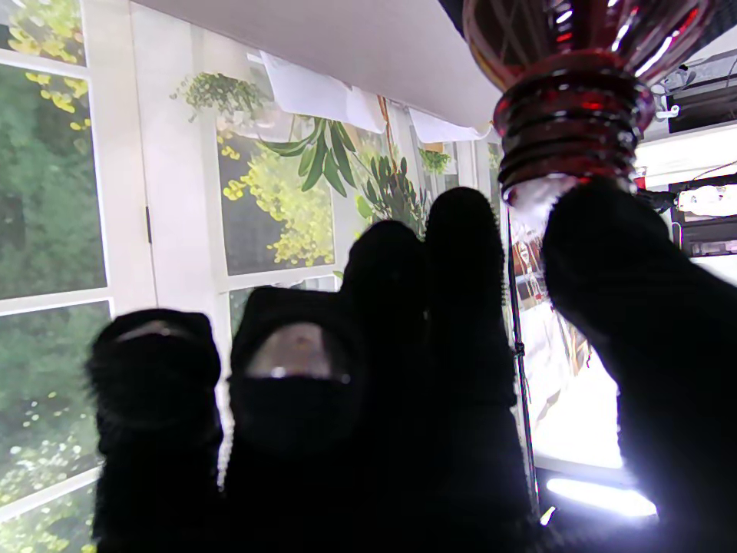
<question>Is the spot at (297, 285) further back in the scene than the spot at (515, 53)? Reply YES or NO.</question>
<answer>YES</answer>
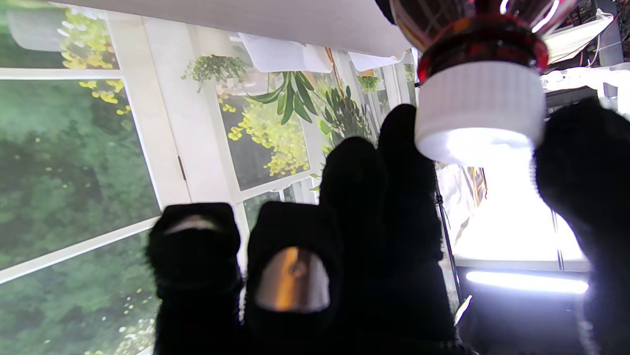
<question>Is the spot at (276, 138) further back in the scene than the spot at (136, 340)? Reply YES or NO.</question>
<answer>YES</answer>
